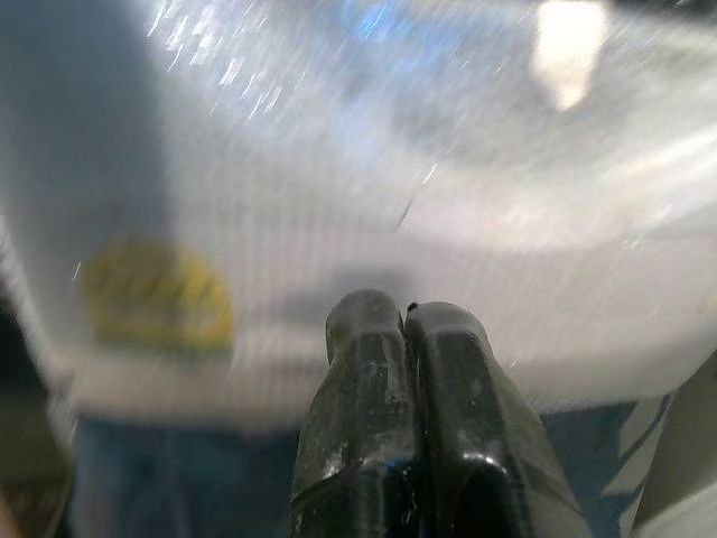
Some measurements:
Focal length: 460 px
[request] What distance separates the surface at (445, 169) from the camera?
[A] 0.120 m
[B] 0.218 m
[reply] [B] 0.218 m
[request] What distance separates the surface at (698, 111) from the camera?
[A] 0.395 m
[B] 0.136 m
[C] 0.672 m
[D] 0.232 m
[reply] [D] 0.232 m
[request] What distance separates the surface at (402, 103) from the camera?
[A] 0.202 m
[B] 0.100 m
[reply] [A] 0.202 m
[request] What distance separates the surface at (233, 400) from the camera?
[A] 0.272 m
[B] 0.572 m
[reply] [A] 0.272 m
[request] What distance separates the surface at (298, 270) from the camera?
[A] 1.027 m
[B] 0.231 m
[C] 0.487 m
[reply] [B] 0.231 m
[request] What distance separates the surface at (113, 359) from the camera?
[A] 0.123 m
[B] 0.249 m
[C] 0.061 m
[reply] [B] 0.249 m
